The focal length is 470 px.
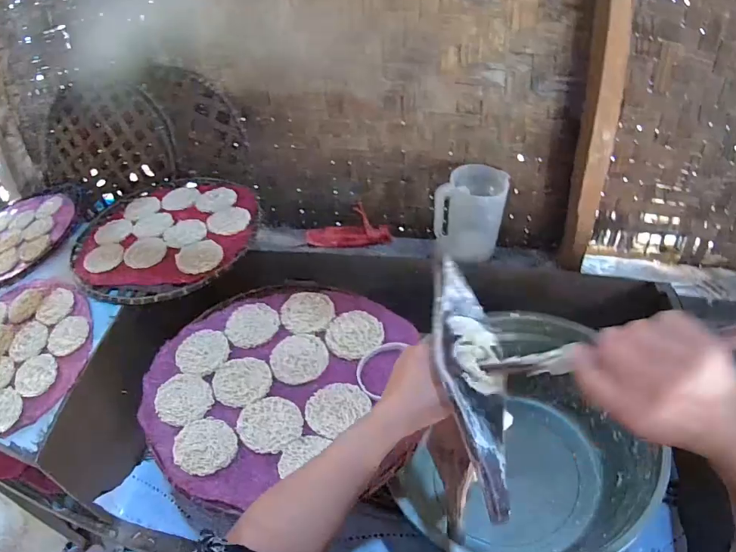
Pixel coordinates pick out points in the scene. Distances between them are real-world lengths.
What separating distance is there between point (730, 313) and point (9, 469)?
1.498m

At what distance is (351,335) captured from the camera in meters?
0.647

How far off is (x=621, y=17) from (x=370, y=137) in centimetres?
51.2

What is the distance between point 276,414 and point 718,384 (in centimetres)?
48.4

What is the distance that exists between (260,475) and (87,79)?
3.109ft

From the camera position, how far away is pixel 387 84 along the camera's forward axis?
0.781 meters

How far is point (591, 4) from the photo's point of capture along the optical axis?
1.984 ft

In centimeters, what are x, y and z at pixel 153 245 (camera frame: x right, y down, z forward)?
(-38.5, -5.4, 77.3)

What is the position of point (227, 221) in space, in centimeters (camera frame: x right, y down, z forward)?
(-25.6, -9.9, 81.6)

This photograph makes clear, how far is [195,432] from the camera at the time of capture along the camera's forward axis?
53.0 cm

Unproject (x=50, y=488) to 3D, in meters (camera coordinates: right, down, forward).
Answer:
(-0.557, 0.378, 0.613)

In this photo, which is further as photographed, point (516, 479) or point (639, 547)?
point (516, 479)

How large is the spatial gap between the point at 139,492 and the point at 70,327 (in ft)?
0.983

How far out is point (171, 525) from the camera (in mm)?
627

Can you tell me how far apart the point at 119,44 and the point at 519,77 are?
82.2 centimetres

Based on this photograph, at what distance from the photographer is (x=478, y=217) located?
872mm

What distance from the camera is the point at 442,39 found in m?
0.704

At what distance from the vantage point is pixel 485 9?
25.67 inches

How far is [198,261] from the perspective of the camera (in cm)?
73.0

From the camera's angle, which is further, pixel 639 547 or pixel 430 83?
pixel 430 83
